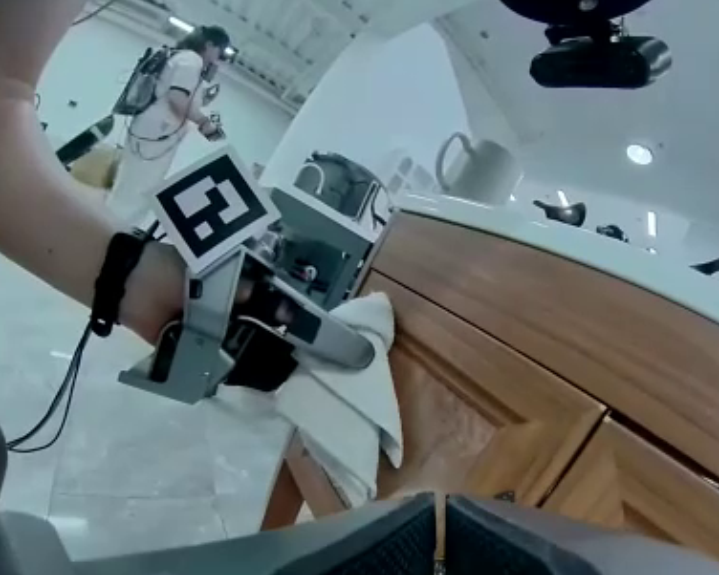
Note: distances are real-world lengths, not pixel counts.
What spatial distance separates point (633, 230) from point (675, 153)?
2496 mm

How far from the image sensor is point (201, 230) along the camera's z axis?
6.76 inches

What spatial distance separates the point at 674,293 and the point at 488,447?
0.154m

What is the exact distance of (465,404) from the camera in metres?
0.187

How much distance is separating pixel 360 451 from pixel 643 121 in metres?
7.389

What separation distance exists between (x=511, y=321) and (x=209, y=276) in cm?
19.3

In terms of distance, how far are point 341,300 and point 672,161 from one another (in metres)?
7.297

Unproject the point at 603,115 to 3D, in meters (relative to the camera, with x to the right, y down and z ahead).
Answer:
(4.690, -3.981, 4.444)

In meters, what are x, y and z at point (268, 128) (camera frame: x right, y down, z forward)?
(-1.710, -2.856, 5.232)

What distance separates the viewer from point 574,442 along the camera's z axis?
0.115 m

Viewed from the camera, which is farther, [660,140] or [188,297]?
[660,140]

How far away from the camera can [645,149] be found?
12.481 ft

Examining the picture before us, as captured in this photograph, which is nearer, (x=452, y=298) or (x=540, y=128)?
(x=452, y=298)

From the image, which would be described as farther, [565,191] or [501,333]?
[565,191]

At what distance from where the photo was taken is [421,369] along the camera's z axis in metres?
0.233

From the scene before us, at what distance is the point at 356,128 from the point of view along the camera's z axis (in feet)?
10.372

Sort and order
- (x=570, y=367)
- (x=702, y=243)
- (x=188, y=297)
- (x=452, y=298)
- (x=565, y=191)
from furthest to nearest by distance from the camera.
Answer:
(x=565, y=191) > (x=702, y=243) > (x=452, y=298) > (x=188, y=297) > (x=570, y=367)

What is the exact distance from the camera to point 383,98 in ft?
10.540

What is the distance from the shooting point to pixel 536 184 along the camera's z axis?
297.85 inches

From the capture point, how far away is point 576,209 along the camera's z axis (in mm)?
1316

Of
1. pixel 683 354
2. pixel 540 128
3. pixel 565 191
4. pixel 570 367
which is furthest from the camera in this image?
pixel 565 191

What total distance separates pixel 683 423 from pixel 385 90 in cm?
388.6

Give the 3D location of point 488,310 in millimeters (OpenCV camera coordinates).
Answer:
(93, 15, 197)
